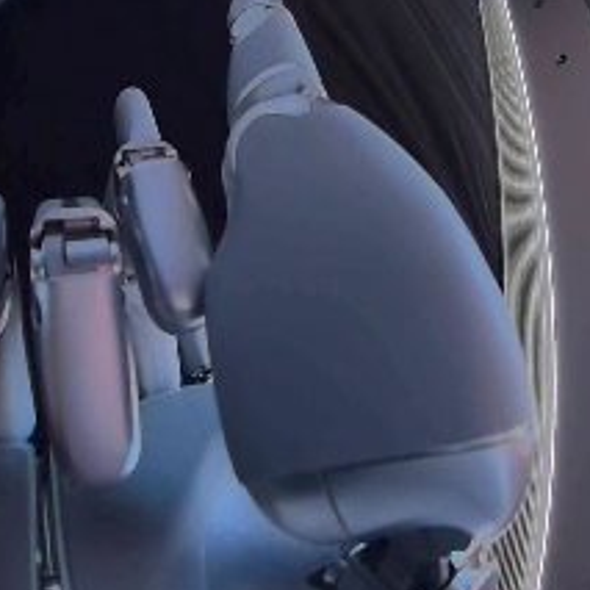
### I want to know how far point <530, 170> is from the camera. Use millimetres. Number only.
1801

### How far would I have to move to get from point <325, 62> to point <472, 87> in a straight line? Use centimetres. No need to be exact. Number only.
134

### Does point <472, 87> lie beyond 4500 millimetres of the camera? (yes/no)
no

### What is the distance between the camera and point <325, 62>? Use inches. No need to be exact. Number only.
37

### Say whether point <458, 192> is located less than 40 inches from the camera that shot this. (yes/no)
no

